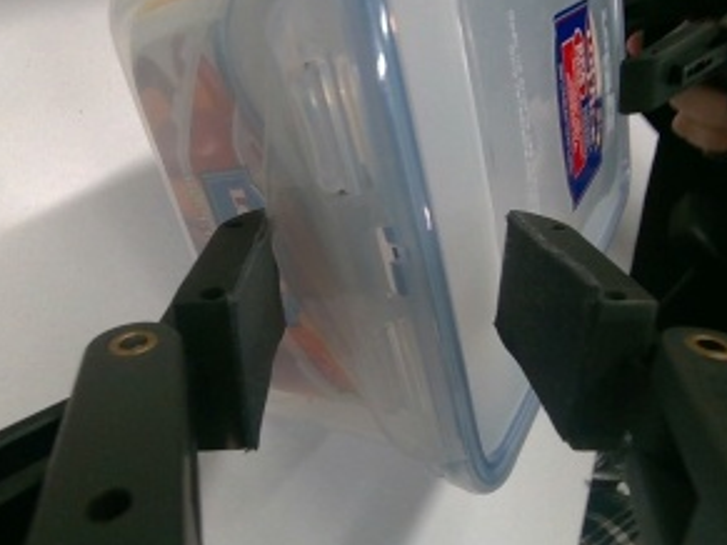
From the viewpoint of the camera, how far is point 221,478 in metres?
0.132

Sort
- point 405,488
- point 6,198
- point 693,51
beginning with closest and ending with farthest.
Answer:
point 6,198, point 405,488, point 693,51

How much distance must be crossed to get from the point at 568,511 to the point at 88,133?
0.210 meters

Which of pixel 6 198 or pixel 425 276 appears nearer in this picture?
pixel 425 276

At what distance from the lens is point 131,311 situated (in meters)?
0.136

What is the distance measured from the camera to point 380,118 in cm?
9.0

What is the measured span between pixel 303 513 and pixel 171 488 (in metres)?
0.098

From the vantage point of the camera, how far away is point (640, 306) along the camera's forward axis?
0.075 m

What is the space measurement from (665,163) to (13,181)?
0.497m

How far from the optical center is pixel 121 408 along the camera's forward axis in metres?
0.062

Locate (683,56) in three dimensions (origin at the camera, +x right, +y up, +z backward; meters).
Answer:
(0.119, 0.081, -0.202)

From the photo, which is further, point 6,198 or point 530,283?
point 6,198

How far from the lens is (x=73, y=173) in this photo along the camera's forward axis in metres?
0.143

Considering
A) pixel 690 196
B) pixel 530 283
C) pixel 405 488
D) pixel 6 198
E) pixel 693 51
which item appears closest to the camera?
pixel 530 283

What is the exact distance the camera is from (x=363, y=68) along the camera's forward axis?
89 millimetres

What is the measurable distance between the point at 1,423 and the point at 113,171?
7.3 cm

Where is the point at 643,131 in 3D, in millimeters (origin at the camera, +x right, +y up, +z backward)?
(244, 124, -474)

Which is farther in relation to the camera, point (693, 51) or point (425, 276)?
point (693, 51)

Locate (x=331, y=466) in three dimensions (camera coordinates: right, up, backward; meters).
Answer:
(-0.009, -0.054, -0.152)

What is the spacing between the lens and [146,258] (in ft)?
0.476

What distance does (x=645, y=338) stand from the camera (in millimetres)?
76
